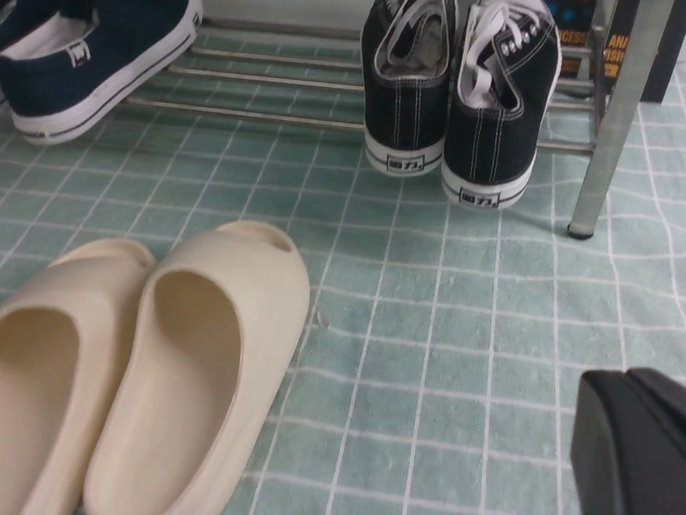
distance from the sneakers at x=457, y=93 to the rack post at x=616, y=121 is roughly 11.9 cm
Between the spot at x=54, y=375 and the spot at x=424, y=284, the one more in the foreground is the spot at x=54, y=375.
From the viewpoint of this photo, the rack post at x=616, y=121 is 47.4 cm away.
From the lens, the spot at x=558, y=91 is about 66.8 cm away.
By my estimate, the sneakers at x=457, y=93 are 47.3 cm from the camera.
Of the spot at x=665, y=164 and the spot at x=245, y=337, the camera is farther from the spot at x=665, y=164.
Along the camera's viewing axis, the spot at x=648, y=130 is 65.7 cm out.
The distance from the camera to the spot at x=415, y=94 comes out to 47.5 cm.
